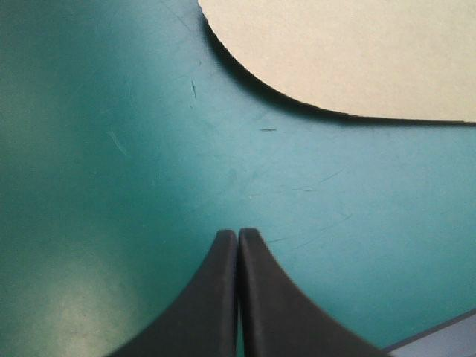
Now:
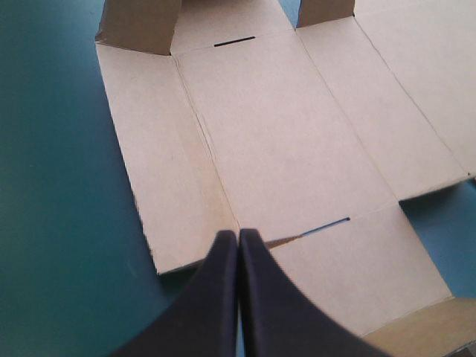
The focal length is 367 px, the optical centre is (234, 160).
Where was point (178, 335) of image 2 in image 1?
on the gripper
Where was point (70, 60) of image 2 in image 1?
out of view
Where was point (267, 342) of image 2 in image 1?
on the gripper
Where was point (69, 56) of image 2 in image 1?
out of view
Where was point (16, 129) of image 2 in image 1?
out of view
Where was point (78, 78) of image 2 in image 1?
out of view
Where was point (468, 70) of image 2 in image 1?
out of view
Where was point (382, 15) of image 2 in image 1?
out of view
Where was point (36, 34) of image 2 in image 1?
out of view
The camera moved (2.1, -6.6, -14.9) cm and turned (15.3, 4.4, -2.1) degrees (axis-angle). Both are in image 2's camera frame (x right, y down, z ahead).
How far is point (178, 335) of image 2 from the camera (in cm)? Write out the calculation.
Same point in image 1: it moves with the camera, so can't triangulate
Depth ≈ 6.4 cm
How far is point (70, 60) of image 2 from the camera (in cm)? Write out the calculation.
Same point in image 1: out of view, so can't triangulate
Depth ≈ 45.4 cm
